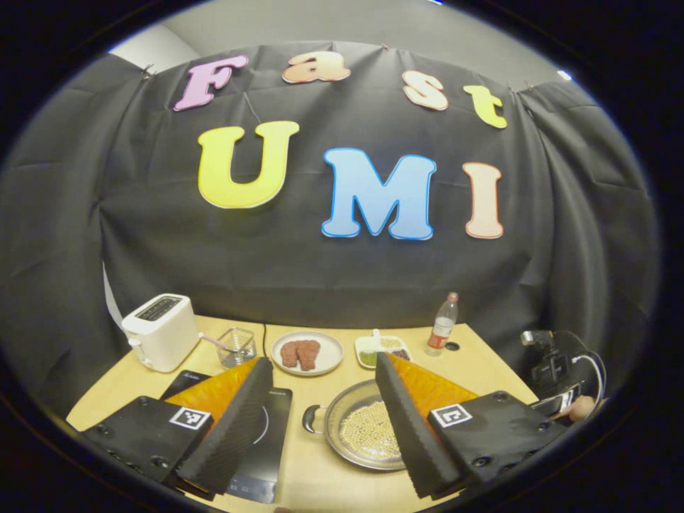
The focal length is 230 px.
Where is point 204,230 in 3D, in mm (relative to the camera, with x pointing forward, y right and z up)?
(660, -457, 102)

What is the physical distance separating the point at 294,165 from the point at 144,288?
2.713 ft

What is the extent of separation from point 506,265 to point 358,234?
662 mm

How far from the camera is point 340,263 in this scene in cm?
73.4

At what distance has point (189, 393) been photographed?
0.259ft

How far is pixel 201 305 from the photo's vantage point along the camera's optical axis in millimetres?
741

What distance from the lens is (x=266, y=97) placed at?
58.8 centimetres

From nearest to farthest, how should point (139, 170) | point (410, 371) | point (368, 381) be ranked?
point (410, 371) < point (368, 381) < point (139, 170)

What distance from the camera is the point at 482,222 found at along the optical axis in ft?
2.421

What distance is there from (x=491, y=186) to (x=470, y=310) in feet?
1.875

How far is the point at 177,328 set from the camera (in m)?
0.488

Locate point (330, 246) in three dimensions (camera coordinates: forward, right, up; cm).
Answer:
(71.6, -3.4, 3.4)

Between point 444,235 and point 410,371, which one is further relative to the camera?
point 444,235

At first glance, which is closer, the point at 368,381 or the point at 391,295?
the point at 368,381

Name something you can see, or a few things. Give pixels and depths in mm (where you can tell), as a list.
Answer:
- white toaster [161,342]: 404 mm
- cooktop [264,445]
- pot [335,436]
- water bottle [442,324]
- glass cup [236,345]

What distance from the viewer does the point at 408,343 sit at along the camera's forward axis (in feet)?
2.340

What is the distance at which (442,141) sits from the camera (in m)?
0.670

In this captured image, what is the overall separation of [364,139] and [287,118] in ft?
0.882
